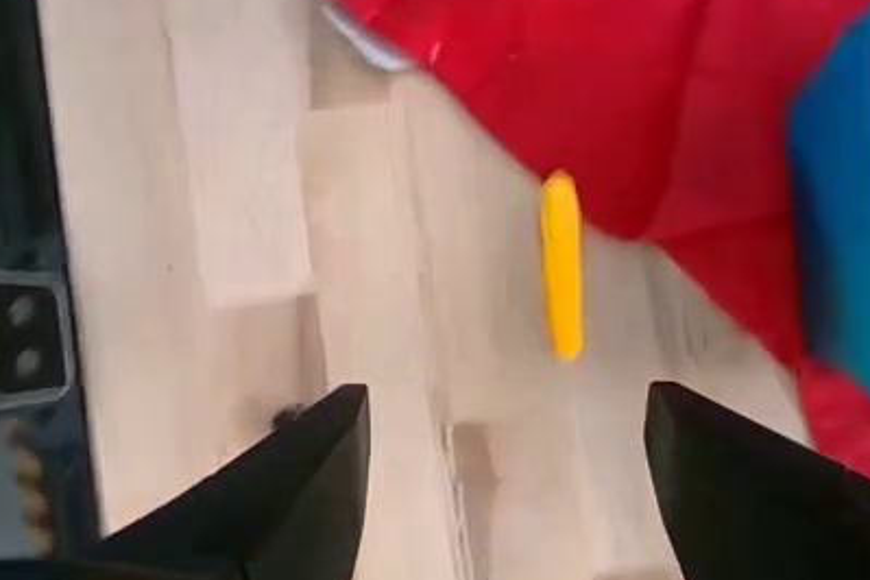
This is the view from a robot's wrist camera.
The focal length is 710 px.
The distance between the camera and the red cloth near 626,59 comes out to 254 millimetres.
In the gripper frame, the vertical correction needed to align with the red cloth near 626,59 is 45 millimetres up.
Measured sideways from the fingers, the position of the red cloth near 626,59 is 52 millimetres to the right.
